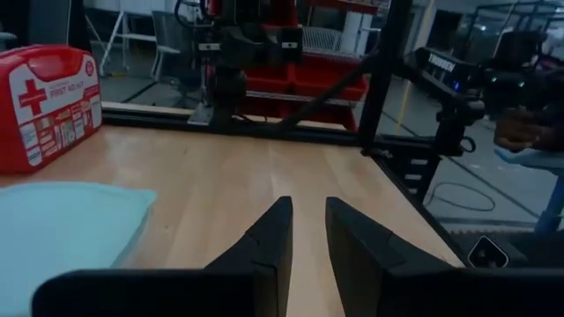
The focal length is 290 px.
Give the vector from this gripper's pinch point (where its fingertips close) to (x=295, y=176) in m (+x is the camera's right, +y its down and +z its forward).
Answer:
(0.012, 0.010, 0.438)

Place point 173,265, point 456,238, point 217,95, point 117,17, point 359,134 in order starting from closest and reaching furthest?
point 173,265 < point 456,238 < point 217,95 < point 359,134 < point 117,17

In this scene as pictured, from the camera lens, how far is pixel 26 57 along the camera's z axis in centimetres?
40.9

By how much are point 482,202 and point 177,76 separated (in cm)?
323.2

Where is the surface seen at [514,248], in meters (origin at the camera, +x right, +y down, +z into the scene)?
(0.280, 0.106, 0.343)

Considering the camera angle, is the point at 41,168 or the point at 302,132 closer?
the point at 41,168

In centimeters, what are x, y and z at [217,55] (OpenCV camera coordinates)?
(-10.9, -17.3, 46.4)

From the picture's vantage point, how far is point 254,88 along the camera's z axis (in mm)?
1875

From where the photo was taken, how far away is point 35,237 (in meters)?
0.232

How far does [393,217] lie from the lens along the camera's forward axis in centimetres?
46.1

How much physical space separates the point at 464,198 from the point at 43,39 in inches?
132.68

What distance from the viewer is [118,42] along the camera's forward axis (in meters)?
4.503

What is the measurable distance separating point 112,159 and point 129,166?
0.043m

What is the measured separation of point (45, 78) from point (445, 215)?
2.414 meters

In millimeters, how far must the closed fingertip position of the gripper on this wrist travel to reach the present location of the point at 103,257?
196

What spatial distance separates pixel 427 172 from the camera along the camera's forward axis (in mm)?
779

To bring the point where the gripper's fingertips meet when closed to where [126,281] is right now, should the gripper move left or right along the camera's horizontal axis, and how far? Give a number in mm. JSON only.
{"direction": "left", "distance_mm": 30}

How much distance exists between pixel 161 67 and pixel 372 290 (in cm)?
351.4

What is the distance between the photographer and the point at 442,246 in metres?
0.409

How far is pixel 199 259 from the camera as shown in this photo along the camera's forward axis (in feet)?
1.072

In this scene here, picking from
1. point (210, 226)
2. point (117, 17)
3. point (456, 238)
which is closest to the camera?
point (210, 226)

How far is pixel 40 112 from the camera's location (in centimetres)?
43.4

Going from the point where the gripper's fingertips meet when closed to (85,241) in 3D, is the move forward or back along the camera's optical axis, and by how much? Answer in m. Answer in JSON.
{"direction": "forward", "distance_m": 0.126}

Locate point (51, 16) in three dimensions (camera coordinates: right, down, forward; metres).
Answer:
(-1.477, -0.923, 1.796)

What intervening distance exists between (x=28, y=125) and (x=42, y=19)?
79.29 inches

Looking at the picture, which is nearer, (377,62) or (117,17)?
(377,62)
